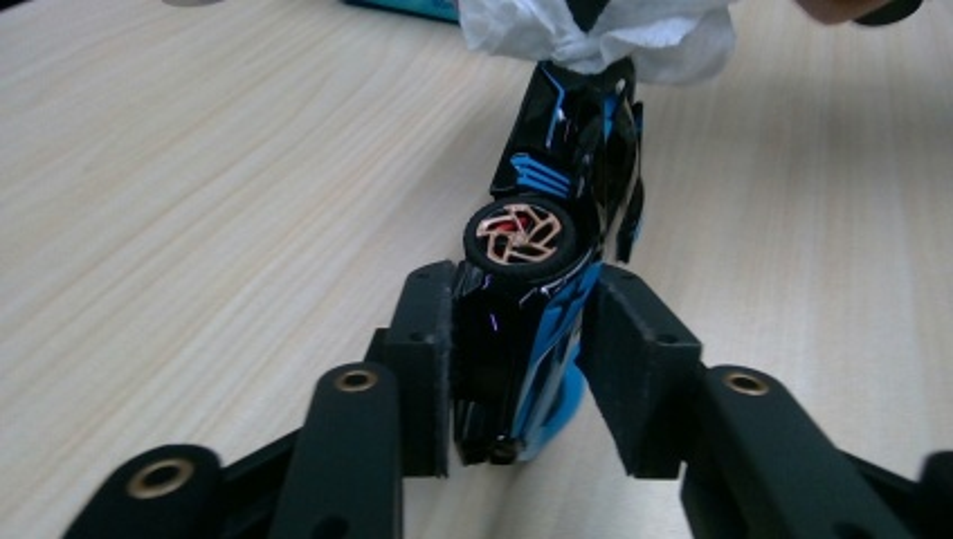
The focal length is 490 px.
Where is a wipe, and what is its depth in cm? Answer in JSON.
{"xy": [673, 34], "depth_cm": 12.3}
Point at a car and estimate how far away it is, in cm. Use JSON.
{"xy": [554, 227], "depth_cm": 8.8}
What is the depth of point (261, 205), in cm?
19.5
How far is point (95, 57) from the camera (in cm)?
26.8
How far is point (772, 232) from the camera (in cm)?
18.8
